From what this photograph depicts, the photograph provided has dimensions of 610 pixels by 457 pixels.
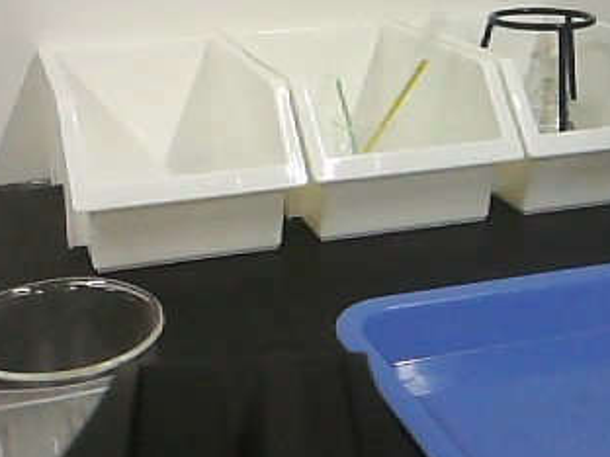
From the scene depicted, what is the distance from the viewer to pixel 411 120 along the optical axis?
0.80 m

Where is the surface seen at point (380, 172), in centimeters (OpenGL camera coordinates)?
(5.0, 3.7, -64.9)

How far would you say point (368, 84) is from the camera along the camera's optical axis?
0.86 meters

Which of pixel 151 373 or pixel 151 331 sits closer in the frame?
pixel 151 373

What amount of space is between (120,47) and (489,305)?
40.7 centimetres

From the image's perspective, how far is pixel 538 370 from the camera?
51.7cm

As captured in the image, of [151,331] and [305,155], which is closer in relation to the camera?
[151,331]

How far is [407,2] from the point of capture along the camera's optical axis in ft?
2.85

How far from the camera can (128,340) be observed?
0.37 m

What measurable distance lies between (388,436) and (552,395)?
41.0 centimetres

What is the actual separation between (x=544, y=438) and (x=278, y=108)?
0.938 feet

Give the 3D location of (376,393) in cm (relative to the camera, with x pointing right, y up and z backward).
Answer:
(0.8, -1.9, -11.3)

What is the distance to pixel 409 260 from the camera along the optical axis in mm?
650

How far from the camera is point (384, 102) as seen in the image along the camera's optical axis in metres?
0.84

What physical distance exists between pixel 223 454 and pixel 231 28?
29.65 inches

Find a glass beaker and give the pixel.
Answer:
(53, 358)

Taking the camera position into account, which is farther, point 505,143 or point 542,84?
point 542,84

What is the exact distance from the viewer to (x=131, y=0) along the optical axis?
786mm
